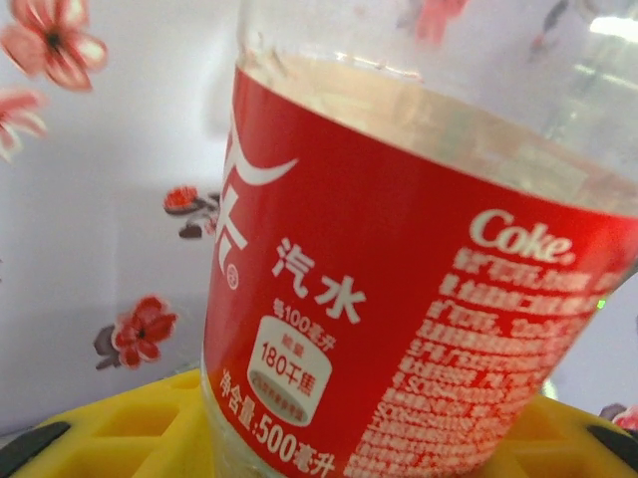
depth reading for the point at 217,32 (inches) = 12.1
the point at 102,295 camera distance (inches) = 15.4
sensor-to-point at 44,98 distance (inches) = 10.7
the point at 112,106 depth value (inches) = 11.7
viewer distance to the point at 20,53 (inches) = 9.9
the point at 180,40 vs the point at 612,450 nearer camera = point at 612,450
estimated 3D distance, the point at 102,295 to the point at 20,53 (inches) = 9.0
